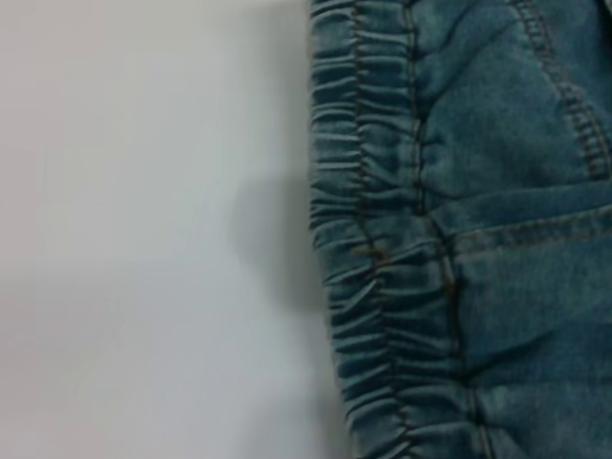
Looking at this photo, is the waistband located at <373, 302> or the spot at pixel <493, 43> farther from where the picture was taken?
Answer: The spot at pixel <493, 43>.
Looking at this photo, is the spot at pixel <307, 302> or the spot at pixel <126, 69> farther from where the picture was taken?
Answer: The spot at pixel <126, 69>.
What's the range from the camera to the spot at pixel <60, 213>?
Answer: 26.0 centimeters.
